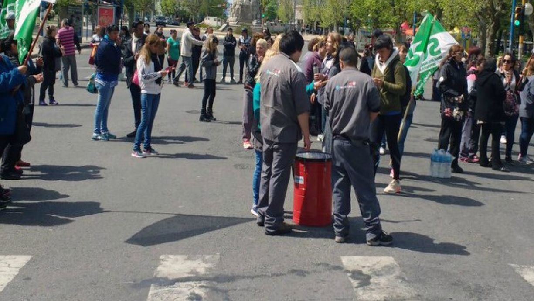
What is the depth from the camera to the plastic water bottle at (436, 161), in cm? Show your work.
Edge pixels: (437, 149), (434, 177)
True span parallel to the image plane ≈ 38.2 cm
Span in the image = √((437 − 434)² + (177 − 149)²) = 28 px
Focal length ≈ 710 px
Depth = focal length × true span / span in the image = 710 × 38.2 / 28 = 968.6 cm
